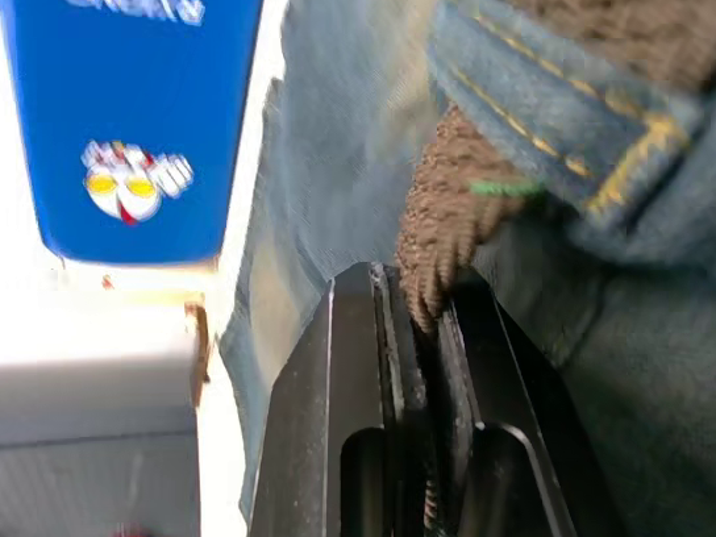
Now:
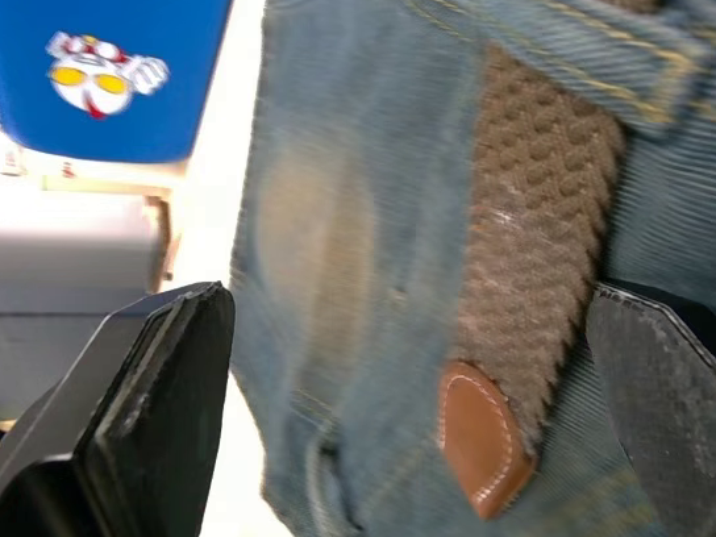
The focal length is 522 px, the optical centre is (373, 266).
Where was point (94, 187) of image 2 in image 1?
[132, 297]
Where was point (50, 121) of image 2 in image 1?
[87, 231]
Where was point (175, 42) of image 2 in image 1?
[197, 140]
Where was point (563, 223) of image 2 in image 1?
moved
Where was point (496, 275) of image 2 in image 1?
moved
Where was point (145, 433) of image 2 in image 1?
on the gripper
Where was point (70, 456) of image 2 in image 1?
on the gripper
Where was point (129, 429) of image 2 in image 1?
on the gripper
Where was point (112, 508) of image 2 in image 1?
on the gripper
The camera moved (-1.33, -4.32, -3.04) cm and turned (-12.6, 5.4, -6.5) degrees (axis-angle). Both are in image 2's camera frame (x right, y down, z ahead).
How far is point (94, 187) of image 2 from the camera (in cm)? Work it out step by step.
In image 1: (132, 297)
Lens distortion: small
Corrected for the turn = (132, 297) rotated by (12.6, -5.4, 6.5) degrees = (69, 148)
Disparity in y = 148 - 187 = -39 px
Pixels from centre = 148 - 266 = -118 px
Depth = (focal length * move down - pixels from centre * move ahead) / disparity = (522 * (-4.32) - (-118) * (-3.04)) / (-39) = (-2255.04 - 358.72) / (-39) = -2613.76 / (-39) = 67.0 cm
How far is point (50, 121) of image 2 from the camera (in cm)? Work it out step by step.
In image 1: (87, 231)
Lens distortion: small
Corrected for the turn = (87, 231) rotated by (12.6, -5.4, 6.5) degrees = (16, 67)
Disparity in y = 67 - 121 = -54 px
Pixels from centre = 67 - 266 = -199 px
Depth = (focal length * move down - pixels from centre * move ahead) / disparity = (522 * (-4.32) - (-199) * (-3.04)) / (-54) = (-2255.04 - 604.96) / (-54) = -2860 / (-54) = 53.0 cm
